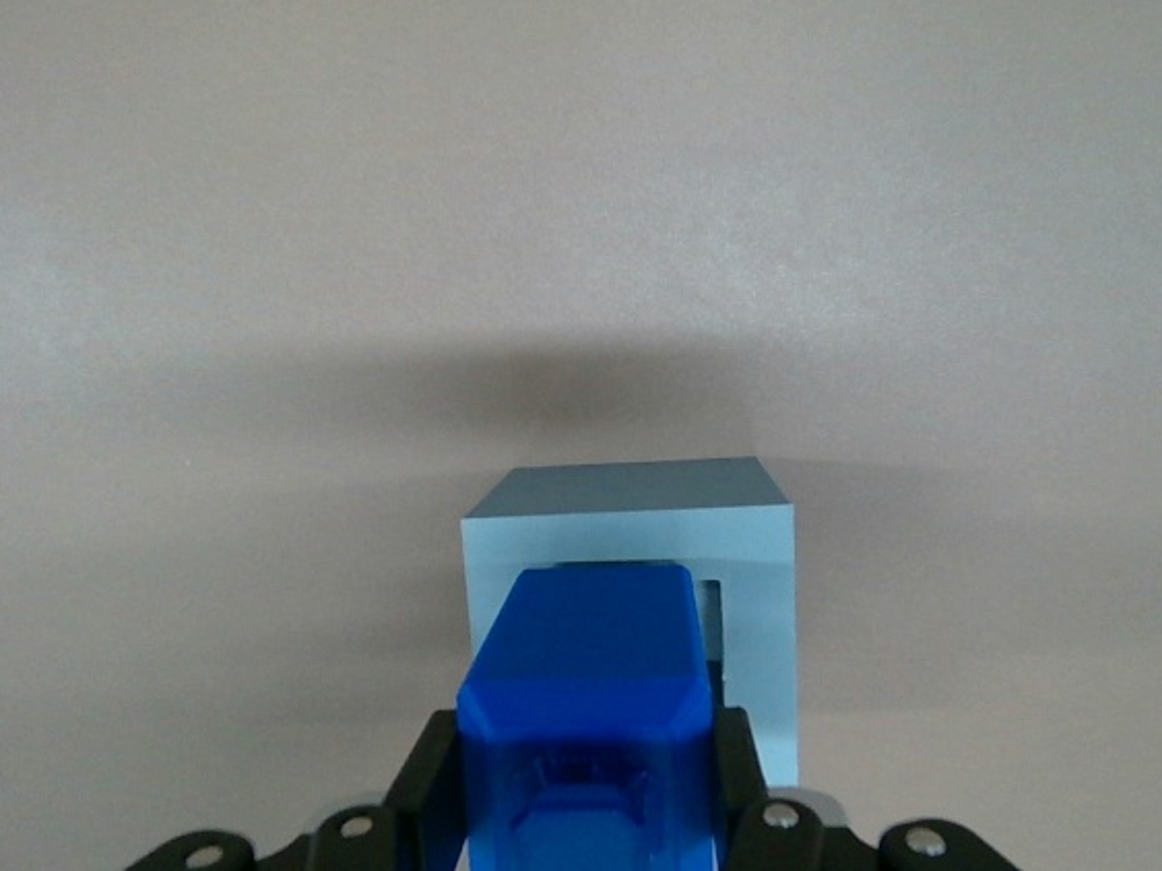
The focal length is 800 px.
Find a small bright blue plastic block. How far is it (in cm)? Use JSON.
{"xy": [587, 739], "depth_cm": 13.7}
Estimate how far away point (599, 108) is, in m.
0.275
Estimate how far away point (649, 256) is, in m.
0.282
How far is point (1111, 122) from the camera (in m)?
0.274
